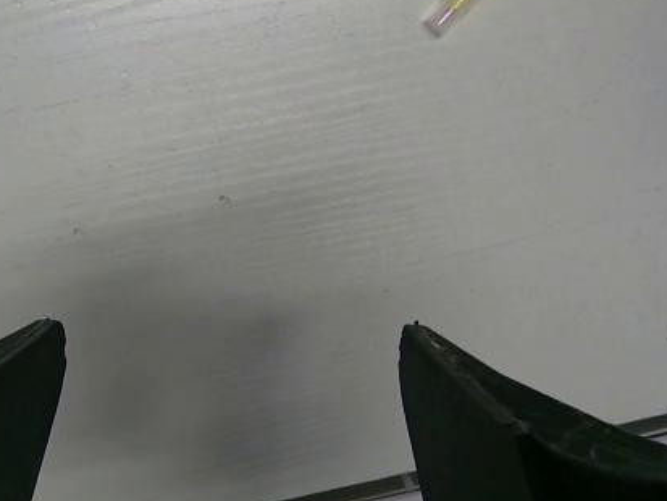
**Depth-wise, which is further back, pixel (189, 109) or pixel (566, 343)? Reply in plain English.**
Of the pair pixel (189, 109) and pixel (566, 343), the one farther out is pixel (566, 343).

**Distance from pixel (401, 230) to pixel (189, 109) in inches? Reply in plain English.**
Straight-line distance, pixel (189, 109) to pixel (401, 230): 3.5 in.

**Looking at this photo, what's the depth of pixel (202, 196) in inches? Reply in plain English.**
Along the camera's viewing axis, pixel (202, 196) is 8.9 in out.

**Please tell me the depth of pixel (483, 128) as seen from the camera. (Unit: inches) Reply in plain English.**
Pixel (483, 128) has a depth from the camera of 9.4 in.

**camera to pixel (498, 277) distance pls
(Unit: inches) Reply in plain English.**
From the viewpoint of this photo, pixel (498, 277) is 10.1 in away.

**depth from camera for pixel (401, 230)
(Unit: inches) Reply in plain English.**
The image puts pixel (401, 230) at a depth of 9.6 in.

